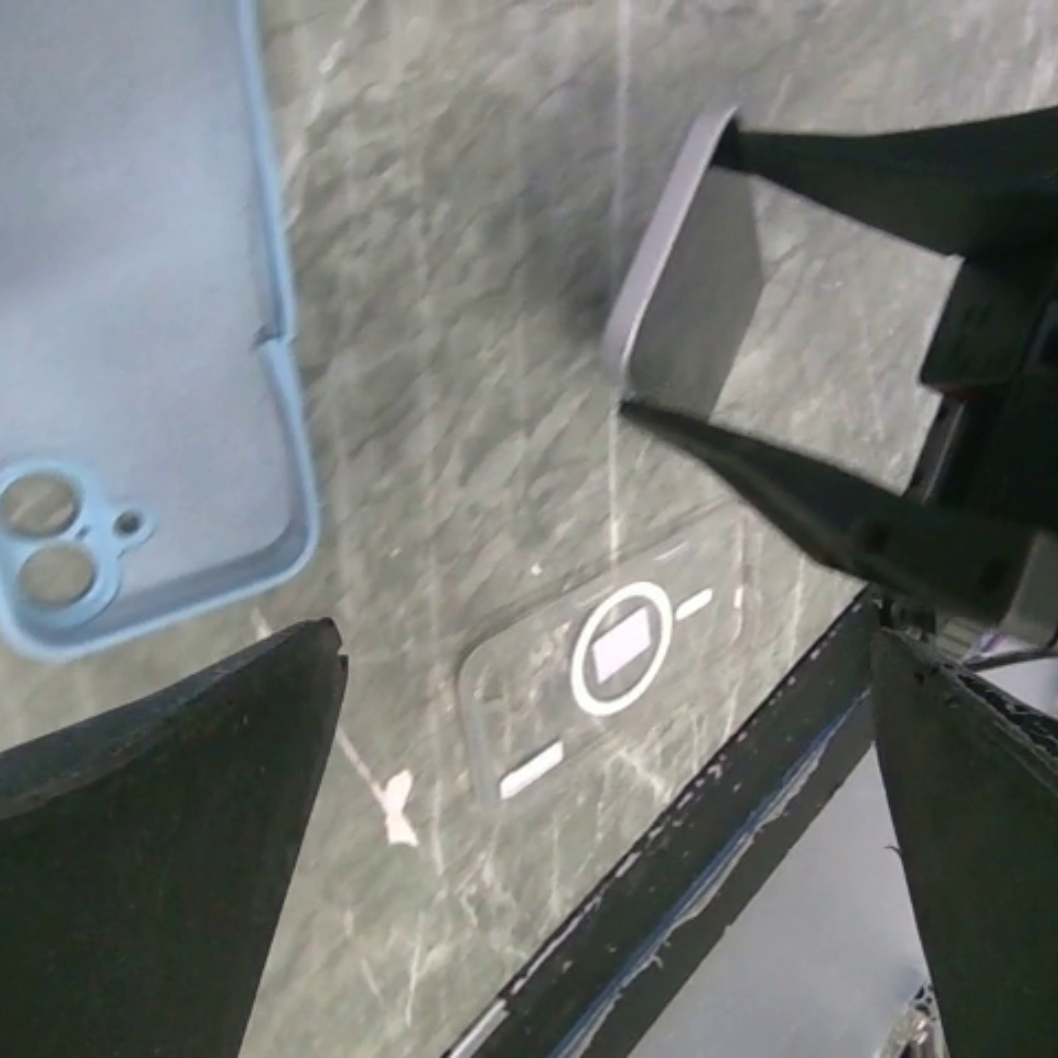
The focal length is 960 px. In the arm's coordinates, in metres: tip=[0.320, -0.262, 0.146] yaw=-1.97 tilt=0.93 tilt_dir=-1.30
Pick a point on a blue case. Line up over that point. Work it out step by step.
Blue case: pixel (47, 122)
Going straight down, the gripper lands at: (229, 469)
Offset right in the picture ≈ -0.027 m
Offset up in the picture ≈ 0.077 m
Picture right, in the arm's axes = (cos(yaw), sin(yaw)) = (cos(-1.97), sin(-1.97)) = (-0.389, -0.921)
Picture up, in the arm's axes = (-sin(yaw), cos(yaw)) = (0.921, -0.389)
Move = offset right · picture right + offset up · picture up = -0.027 · (-0.389, -0.921) + 0.077 · (0.921, -0.389) = (0.081, -0.005) m
New position = tip + move = (0.320, -0.262) + (0.081, -0.005) = (0.401, -0.267) m
Distance to move = √(0.081² + (-0.005)²) = 0.081 m
Lined up to begin with (within 0.02 m)? 0.081 ≥ 0.02, so no
